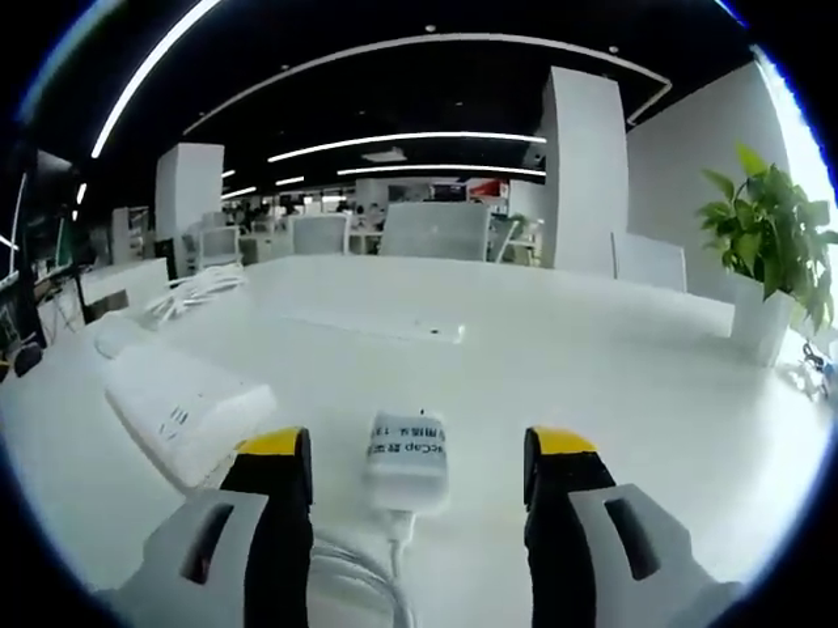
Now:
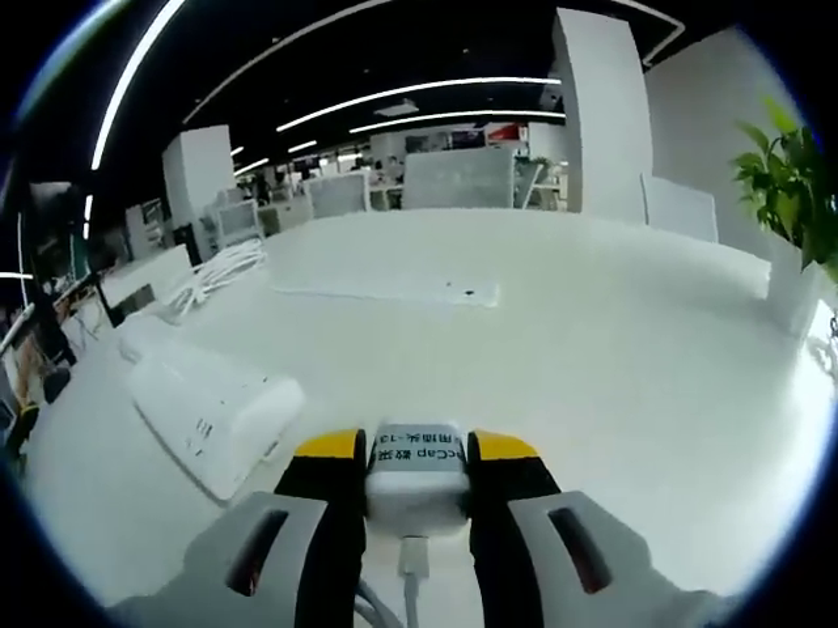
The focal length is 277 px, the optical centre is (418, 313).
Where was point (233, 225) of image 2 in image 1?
[213, 249]
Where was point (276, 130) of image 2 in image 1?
[268, 160]
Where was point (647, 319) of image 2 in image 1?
[608, 358]
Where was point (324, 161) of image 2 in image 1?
[308, 199]
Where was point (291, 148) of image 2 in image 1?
[279, 181]
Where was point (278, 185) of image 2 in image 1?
[261, 216]
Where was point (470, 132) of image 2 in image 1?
[453, 186]
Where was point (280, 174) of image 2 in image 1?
[265, 206]
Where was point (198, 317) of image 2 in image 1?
[176, 327]
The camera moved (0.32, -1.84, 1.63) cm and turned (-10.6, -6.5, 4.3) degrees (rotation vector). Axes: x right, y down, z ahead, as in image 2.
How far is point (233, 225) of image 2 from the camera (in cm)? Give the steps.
Same point in image 1: (213, 249)
Lens distortion: too large to triangulate
Depth ~ 245.1 cm
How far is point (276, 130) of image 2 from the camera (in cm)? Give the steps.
Same point in image 1: (268, 160)
Lens distortion: too large to triangulate
Depth ~ 385.4 cm
